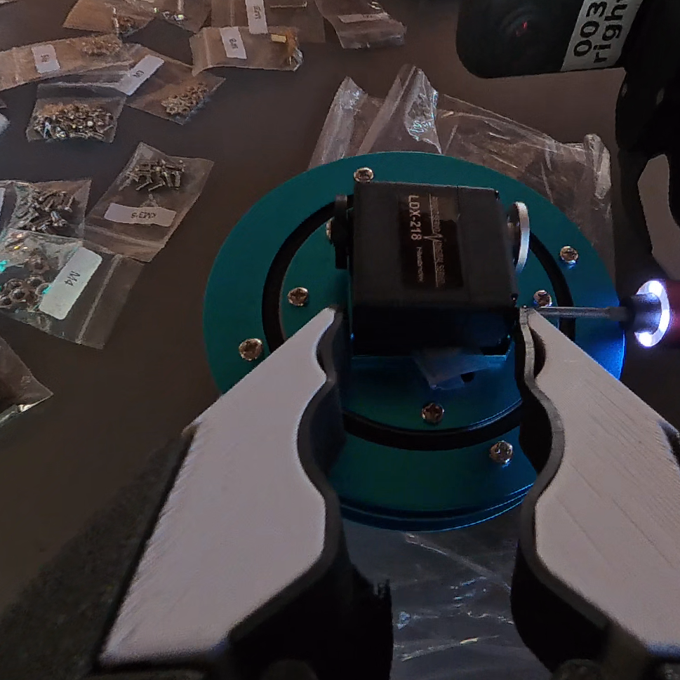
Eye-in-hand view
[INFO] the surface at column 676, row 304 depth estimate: 5.9 inches
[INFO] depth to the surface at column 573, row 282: 6.5 inches
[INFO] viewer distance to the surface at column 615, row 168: 11.5 inches
